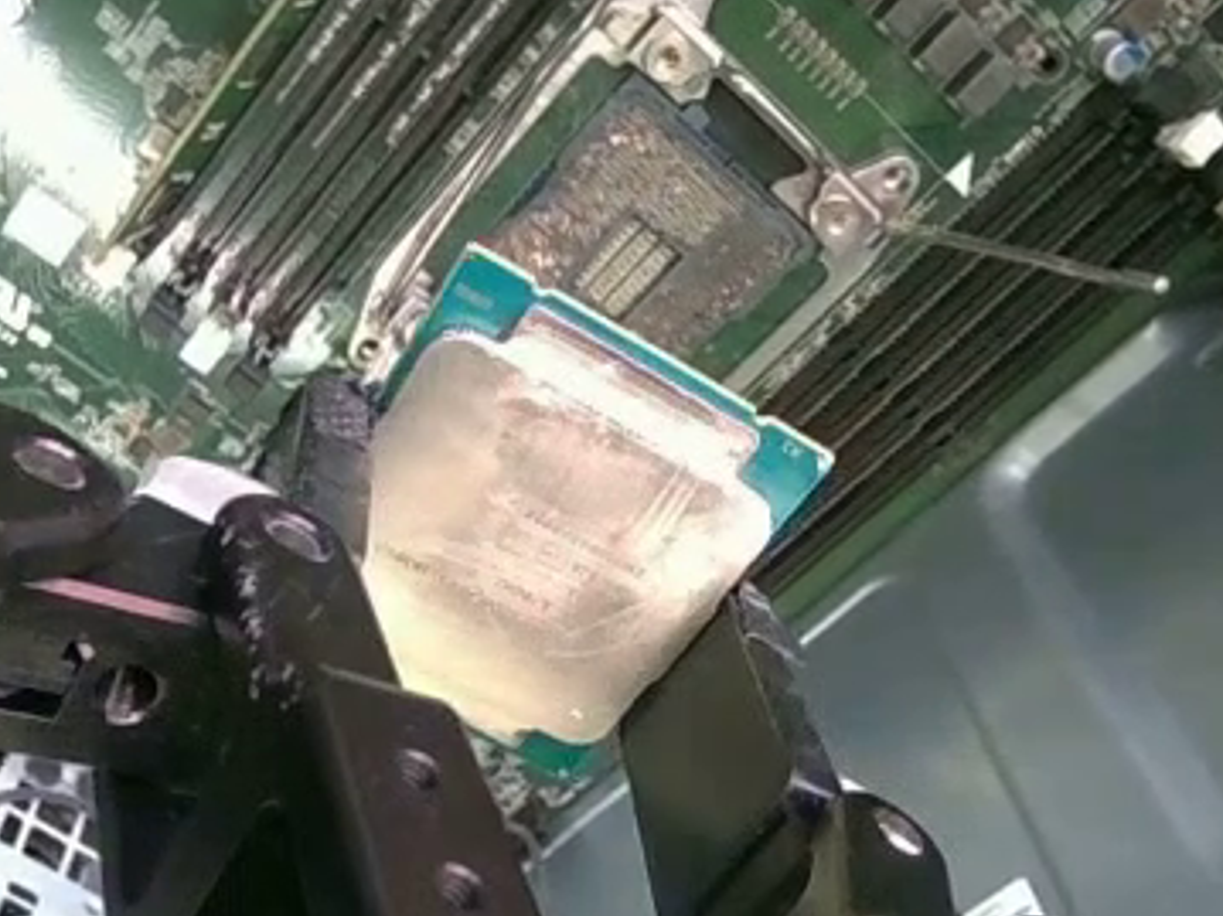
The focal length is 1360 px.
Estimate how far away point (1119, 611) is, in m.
0.246
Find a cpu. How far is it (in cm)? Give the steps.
Pixel: (563, 526)
Edge pixels: (378, 422), (704, 621)
Size in the image = sqrt((704 - 378)^2 + (621 - 422)^2) = 382 px
Real size ≈ 4.2 cm
Depth = focal length * real size / size in the image = 1360 * 4.2 / 382 = 15.0 cm
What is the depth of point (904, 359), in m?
0.281
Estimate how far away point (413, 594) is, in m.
0.149
